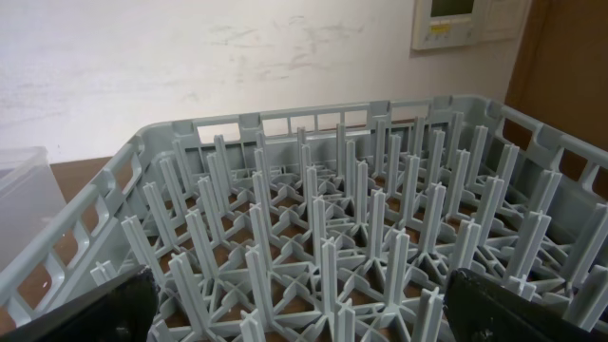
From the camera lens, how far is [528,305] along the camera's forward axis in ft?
0.22

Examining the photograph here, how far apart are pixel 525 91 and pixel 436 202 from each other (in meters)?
0.54

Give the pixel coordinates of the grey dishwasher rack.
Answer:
[323, 238]

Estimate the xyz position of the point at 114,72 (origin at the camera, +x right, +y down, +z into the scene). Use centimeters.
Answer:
(-33.1, -17.3, 54.2)

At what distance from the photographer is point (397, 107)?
46.1cm

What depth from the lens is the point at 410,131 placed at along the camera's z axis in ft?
1.56

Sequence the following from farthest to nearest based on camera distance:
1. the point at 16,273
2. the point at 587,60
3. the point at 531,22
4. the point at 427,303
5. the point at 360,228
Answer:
the point at 531,22
the point at 587,60
the point at 360,228
the point at 16,273
the point at 427,303

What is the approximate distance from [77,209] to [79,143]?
1.307 feet

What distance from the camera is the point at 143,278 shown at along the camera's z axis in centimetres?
8.8

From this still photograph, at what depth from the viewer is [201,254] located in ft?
0.93

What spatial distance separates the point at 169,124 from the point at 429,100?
38.5 cm

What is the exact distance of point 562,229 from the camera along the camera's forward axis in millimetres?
324

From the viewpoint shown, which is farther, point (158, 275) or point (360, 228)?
point (360, 228)

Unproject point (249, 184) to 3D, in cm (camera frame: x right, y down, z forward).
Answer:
(-7.5, 2.1, 44.5)

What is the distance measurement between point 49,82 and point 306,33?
0.46m

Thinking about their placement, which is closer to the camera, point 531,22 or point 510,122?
point 510,122

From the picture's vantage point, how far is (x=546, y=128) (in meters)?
0.34

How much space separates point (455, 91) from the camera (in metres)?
0.67
